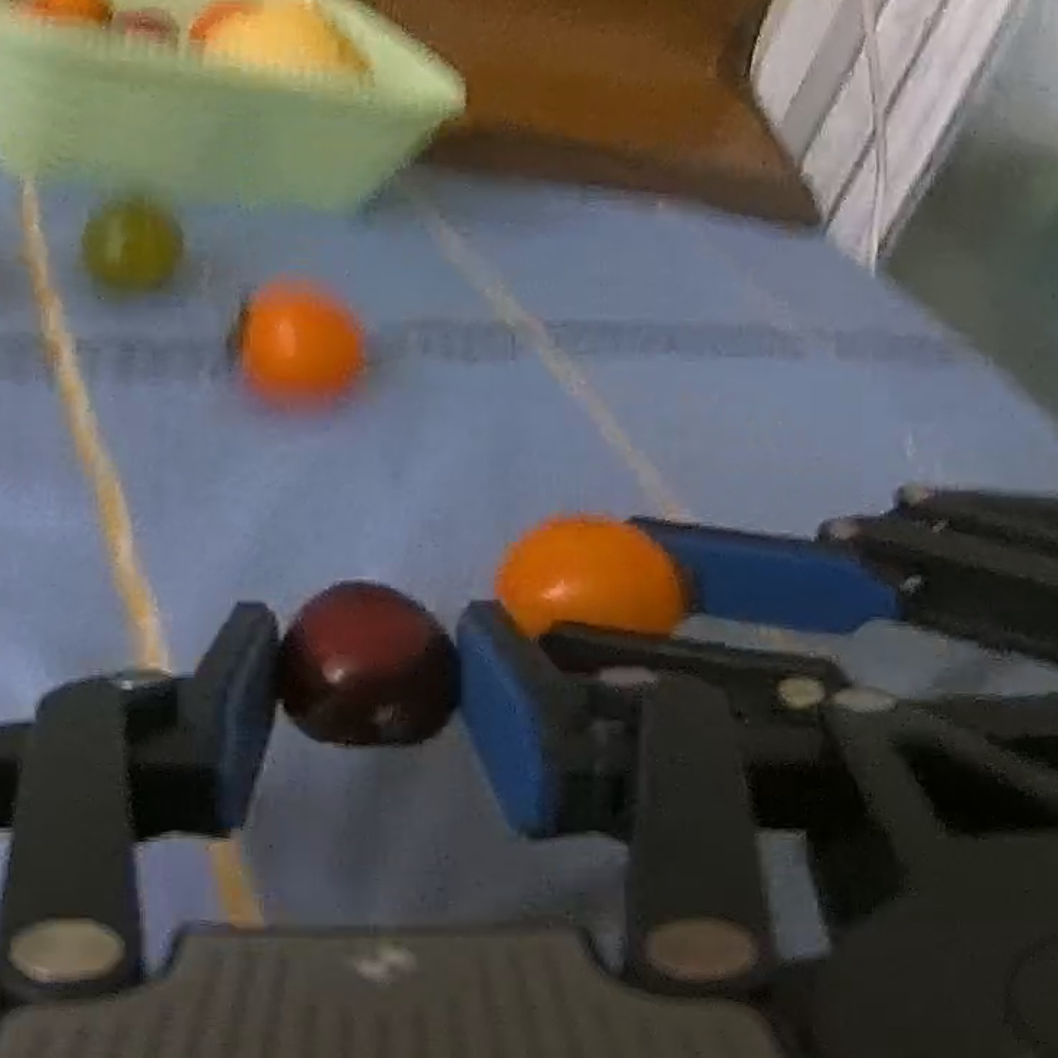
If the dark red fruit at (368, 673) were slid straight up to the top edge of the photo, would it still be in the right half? No
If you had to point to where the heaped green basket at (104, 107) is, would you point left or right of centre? Left
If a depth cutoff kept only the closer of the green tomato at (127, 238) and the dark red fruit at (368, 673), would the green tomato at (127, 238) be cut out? Yes
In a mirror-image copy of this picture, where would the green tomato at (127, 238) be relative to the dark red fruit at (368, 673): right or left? Right
